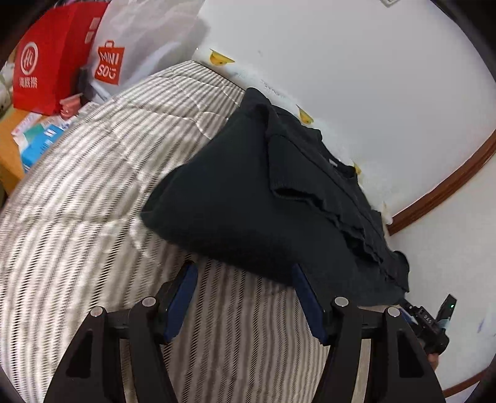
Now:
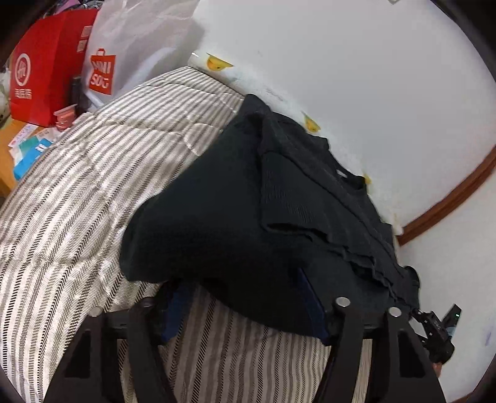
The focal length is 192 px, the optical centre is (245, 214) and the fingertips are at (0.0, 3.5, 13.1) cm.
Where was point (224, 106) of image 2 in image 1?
[227, 98]
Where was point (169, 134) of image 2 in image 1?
[184, 119]
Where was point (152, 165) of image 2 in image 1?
[173, 143]
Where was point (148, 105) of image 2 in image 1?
[162, 94]
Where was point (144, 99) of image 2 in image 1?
[158, 88]
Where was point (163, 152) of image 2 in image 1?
[181, 134]
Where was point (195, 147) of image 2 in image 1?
[207, 131]
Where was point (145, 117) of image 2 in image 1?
[161, 103]
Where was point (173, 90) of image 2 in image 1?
[182, 81]
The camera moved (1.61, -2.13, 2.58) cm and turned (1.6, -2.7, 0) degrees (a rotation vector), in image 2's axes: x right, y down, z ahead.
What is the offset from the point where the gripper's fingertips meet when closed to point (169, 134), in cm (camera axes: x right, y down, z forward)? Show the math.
Same point in image 1: (184, 119)
Lens distortion: significant, but it mostly cancels in the depth
Without the rotation = (184, 119) rotated by (-1.6, 2.7, 0) degrees = (195, 127)
Disparity in x = 195 - 169 = 26 px
Pixels from centre = 195 - 245 = -50 px
Depth = (focal length · move right - pixels from centre · move ahead) / disparity = (192 · 1.61 - (-50) · 2.58) / 26 = (309.12 - (-129)) / 26 = 438.12 / 26 = 16.9 cm
Right of the camera ≈ -7.5 cm
Down from the camera ≈ -8.0 cm
From the fingertips = (right, down, depth) - fingertips = (-7.5, -8.0, 16.9) - (0.0, 3.5, 13.1) = (-7.5, -11.5, 3.8) cm
Between the fingers? no
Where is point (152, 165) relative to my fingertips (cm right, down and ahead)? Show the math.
Same point in image 1: (173, 143)
Lens distortion: significant, but it mostly cancels in the depth
Without the rotation = (173, 143) rotated by (-1.6, 2.7, 0) degrees = (184, 150)
Disparity in x = 184 - 152 = 32 px
Pixels from centre = 184 - 245 = -61 px
Depth = (focal length · move right - pixels from centre · move ahead) / disparity = (192 · 1.61 - (-61) · 2.58) / 32 = (309.12 - (-157.38)) / 32 = 466.5 / 32 = 14.6 cm
Right of the camera ≈ -7.9 cm
Down from the camera ≈ -4.2 cm
From the fingertips = (right, down, depth) - fingertips = (-7.9, -4.2, 14.6) - (0.0, 3.5, 13.1) = (-7.9, -7.7, 1.5) cm
Between the fingers? no
